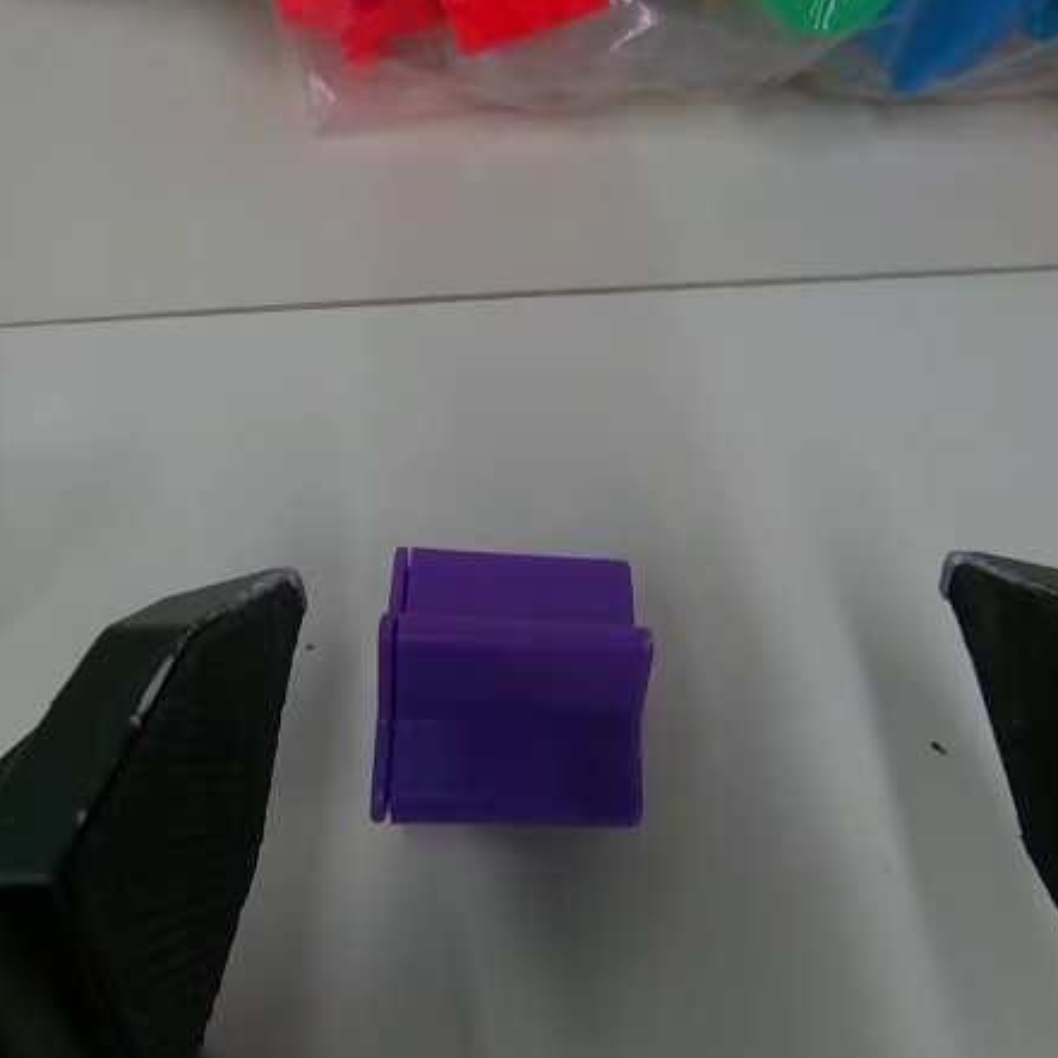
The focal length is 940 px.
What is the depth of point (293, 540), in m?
0.14
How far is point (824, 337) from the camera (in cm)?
18.4
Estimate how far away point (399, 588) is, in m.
0.13
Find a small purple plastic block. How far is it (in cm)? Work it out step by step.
Pixel: (514, 658)
Opposite edges: (379, 684), (643, 697)
Span in pixels = √((643 − 379)² + (697 − 684)²) = 264 px
True span ≈ 3.3 cm
Distance from the camera = focal length × true span ÷ span in pixels = 940 × 3.3 ÷ 264 = 11.8 cm
